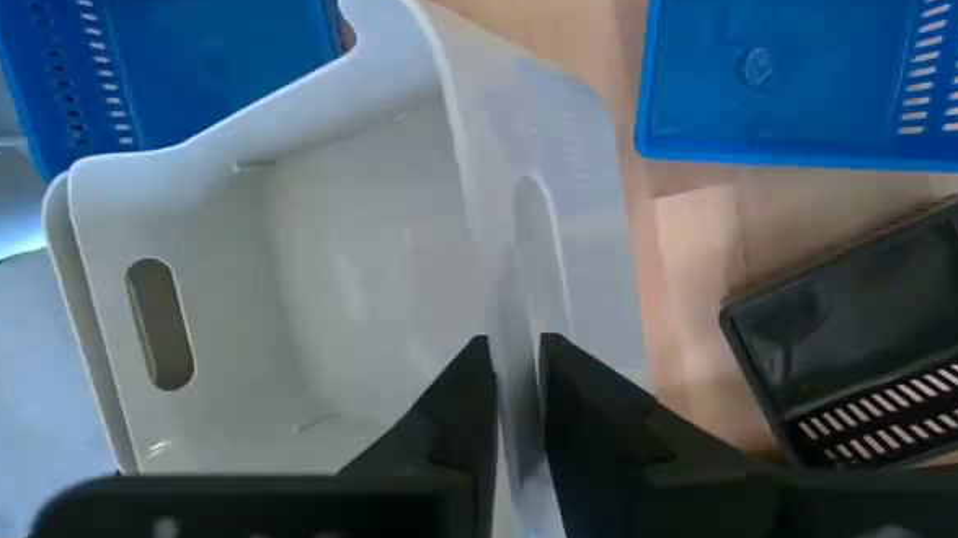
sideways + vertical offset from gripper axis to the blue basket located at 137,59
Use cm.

In the gripper's frame, pointing the fingers straight at the blue basket located at 137,59 calls for a shift of 21.4 cm left and 6.8 cm up.

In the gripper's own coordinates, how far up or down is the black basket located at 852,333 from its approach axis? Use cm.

In gripper coordinates, the vertical correction needed to align with the black basket located at 852,333 is 8.2 cm down.

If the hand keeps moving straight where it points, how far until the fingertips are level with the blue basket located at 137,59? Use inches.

The gripper's remaining advance to be level with the blue basket located at 137,59 is 10.3 in.

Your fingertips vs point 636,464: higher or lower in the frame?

The fingertips are higher in the frame.

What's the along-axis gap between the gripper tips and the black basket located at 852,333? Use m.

Depth-wise, along the approach, the black basket located at 852,333 lies in front of the fingers by 0.176 m.

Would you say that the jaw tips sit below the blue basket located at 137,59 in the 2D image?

Yes.

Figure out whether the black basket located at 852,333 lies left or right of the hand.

Aligning the TCP with the black basket located at 852,333 requires a shift to the right.

